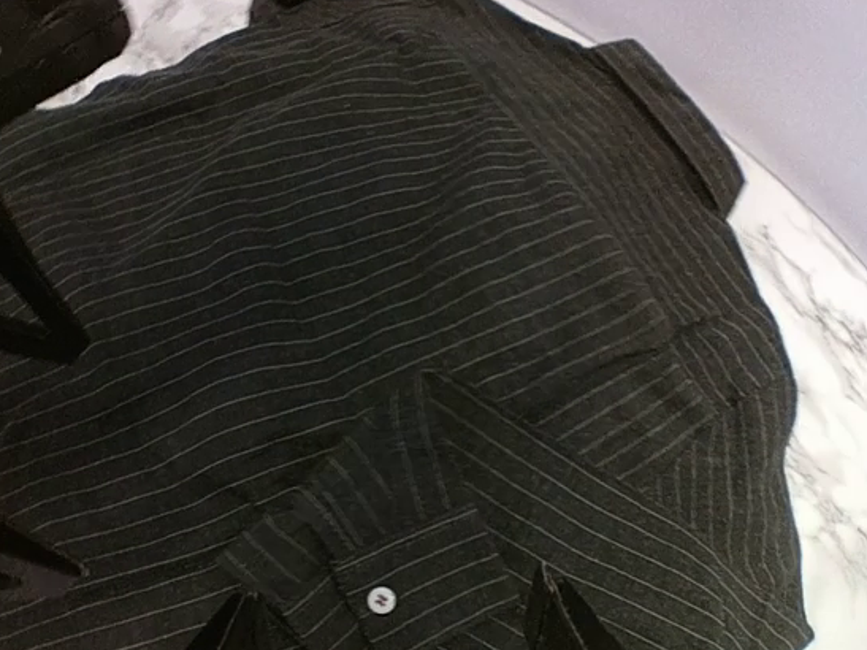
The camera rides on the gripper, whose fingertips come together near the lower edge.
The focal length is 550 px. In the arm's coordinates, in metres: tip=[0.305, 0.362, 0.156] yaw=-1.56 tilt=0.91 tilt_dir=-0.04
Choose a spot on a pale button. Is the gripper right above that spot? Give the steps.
Pale button: at (382, 600)
Where the gripper would land: (363, 605)
Error right in the image ~ 0.008 m
Error up in the image ~ 0.002 m
Image right, in the arm's axes = (cos(yaw), sin(yaw)) = (cos(-1.56), sin(-1.56)) = (0.011, -1.000)
Image up, in the arm's axes = (-sin(yaw), cos(yaw)) = (1.000, 0.011)
Move = error right * image right + error up * image up = 0.008 * (0.011, -1.000) + 0.002 * (1.000, 0.011) = (0.002, -0.008) m
Target = tip + move = (0.305, 0.362) + (0.002, -0.008) = (0.307, 0.354) m
Distance to move = sqrt(0.002**2 + (-0.008)**2) = 0.008 m
Lined up (within 0.02 m)? 0.008 < 0.02, so yes
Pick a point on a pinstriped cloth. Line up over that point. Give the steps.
Pinstriped cloth: at (397, 259)
Where the gripper would land: (363, 605)
Error right in the image ~ 0.017 m
Error up in the image ~ 0.173 m
Image right, in the arm's axes = (cos(yaw), sin(yaw)) = (cos(-1.56), sin(-1.56)) = (0.011, -1.000)
Image up, in the arm's axes = (-sin(yaw), cos(yaw)) = (1.000, 0.011)
Move = error right * image right + error up * image up = 0.017 * (0.011, -1.000) + 0.173 * (1.000, 0.011) = (0.173, -0.015) m
Target = tip + move = (0.305, 0.362) + (0.173, -0.015) = (0.478, 0.347) m
Distance to move = sqrt(0.173**2 + (-0.015)**2) = 0.174 m
Lined up before the move (within 0.02 m)? 0.174 >= 0.02, so no
